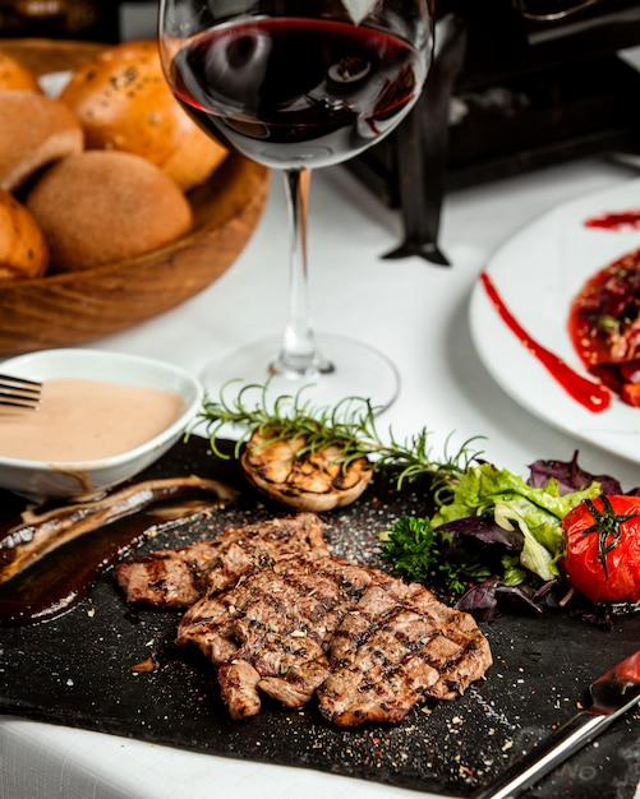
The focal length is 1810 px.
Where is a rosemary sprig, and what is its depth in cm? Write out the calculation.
Pixel: (330, 433)
Edges: (205, 402), (470, 461)
Size in the image = sqrt((470 - 205)^2 + (461 - 402)^2) = 271 px
Actual size: about 10.6 cm
Depth = focal length * actual size / size in the image = 1810 * 10.6 / 271 = 70.8 cm
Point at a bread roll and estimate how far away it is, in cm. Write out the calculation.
Pixel: (139, 112)
Edges: (86, 65), (208, 175)
Size in the image = sqrt((208 - 86)^2 + (175 - 65)^2) = 164 px
Actual size: about 7.7 cm
Depth = focal length * actual size / size in the image = 1810 * 7.7 / 164 = 85.0 cm
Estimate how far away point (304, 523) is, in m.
0.66
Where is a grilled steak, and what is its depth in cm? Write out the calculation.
Pixel: (309, 623)
Edges: (120, 567), (480, 677)
Size in the image = sqrt((480 - 120)^2 + (677 - 567)^2) = 376 px
Actual size: about 12.6 cm
Depth = focal length * actual size / size in the image = 1810 * 12.6 / 376 = 60.7 cm
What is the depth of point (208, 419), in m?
0.72
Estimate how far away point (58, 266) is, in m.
0.79
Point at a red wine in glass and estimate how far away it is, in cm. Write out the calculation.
Pixel: (295, 87)
Edges: (173, 84), (415, 89)
Size in the image = sqrt((415 - 173)^2 + (89 - 84)^2) = 242 px
Actual size: about 9.3 cm
Depth = focal length * actual size / size in the image = 1810 * 9.3 / 242 = 69.6 cm
